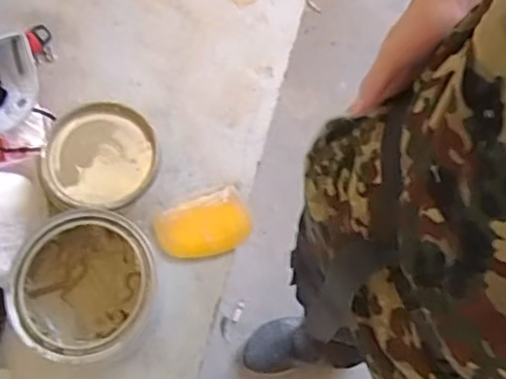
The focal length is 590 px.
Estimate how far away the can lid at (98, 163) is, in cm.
61.6
